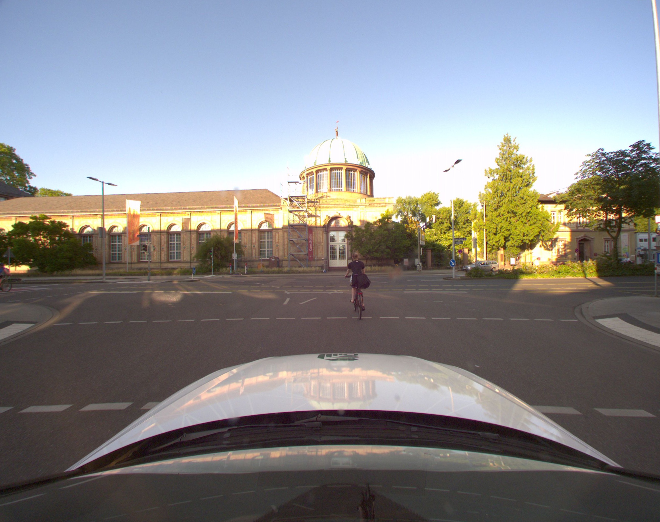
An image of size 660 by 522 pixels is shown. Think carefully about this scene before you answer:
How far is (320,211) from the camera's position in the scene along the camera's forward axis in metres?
36.4

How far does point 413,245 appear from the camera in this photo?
38.7m

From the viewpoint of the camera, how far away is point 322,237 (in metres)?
36.4

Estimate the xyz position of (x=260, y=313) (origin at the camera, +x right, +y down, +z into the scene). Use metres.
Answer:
(-2.27, 1.63, 7.52)

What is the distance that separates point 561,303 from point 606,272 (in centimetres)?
1595

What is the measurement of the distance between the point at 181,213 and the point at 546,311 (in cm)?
4414

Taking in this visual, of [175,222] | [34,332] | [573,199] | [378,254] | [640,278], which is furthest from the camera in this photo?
[175,222]

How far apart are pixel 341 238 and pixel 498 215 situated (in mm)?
24059

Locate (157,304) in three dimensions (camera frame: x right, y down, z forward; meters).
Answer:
(-7.08, 1.78, 9.85)

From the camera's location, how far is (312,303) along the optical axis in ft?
30.5

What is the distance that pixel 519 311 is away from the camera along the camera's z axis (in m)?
7.63

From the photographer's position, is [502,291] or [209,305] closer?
[209,305]

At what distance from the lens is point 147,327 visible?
250 inches

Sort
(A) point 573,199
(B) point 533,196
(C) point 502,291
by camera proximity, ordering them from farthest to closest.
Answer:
(B) point 533,196, (A) point 573,199, (C) point 502,291

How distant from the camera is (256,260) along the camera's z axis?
1475 inches

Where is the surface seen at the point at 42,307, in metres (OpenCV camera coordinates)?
(-11.71, 1.88, 9.89)

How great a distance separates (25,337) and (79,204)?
54.3m

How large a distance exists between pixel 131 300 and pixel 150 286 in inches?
289

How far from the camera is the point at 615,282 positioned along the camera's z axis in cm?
1507

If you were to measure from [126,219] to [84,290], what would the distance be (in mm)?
22776

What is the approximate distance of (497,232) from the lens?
36364mm

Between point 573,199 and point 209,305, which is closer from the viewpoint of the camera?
point 209,305
